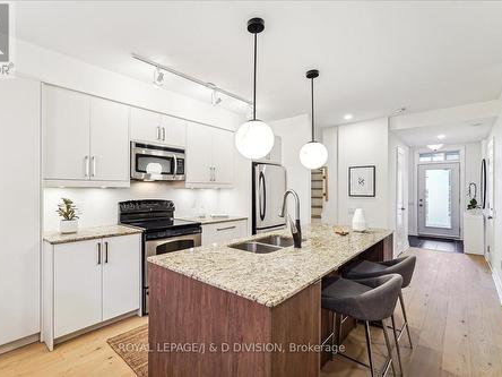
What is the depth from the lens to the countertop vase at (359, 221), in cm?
279.1
